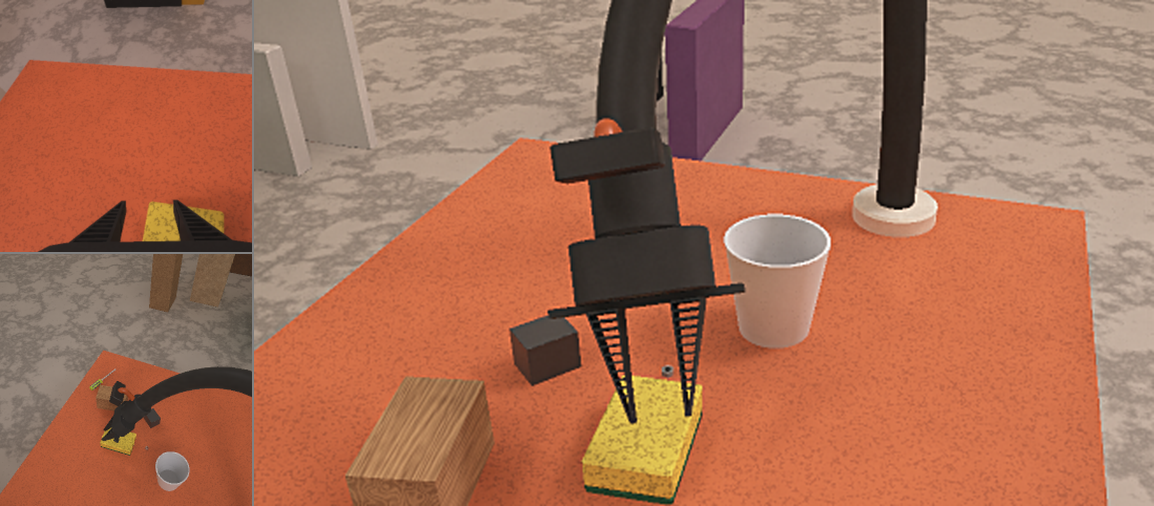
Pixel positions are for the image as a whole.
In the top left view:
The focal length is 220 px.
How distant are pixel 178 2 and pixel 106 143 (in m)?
1.488

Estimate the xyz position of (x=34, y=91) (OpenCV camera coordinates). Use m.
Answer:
(-0.143, -0.052, 0.366)

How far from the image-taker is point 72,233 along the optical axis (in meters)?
0.226

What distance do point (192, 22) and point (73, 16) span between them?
90.0 cm

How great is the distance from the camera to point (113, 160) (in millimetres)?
260

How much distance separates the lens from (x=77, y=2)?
1849mm

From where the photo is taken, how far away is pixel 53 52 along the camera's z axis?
156.0cm

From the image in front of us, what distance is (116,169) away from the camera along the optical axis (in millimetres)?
253

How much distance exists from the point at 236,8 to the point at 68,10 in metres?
1.225

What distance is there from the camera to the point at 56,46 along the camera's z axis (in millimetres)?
1584

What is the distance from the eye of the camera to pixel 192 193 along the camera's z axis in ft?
0.705

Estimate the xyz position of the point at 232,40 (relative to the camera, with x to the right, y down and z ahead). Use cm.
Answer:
(59.1, -46.6, 119.6)

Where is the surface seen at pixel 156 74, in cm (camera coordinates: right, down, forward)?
(4.5, -7.2, 31.8)

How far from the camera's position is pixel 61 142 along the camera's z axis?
296mm

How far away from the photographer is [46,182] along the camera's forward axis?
0.880ft
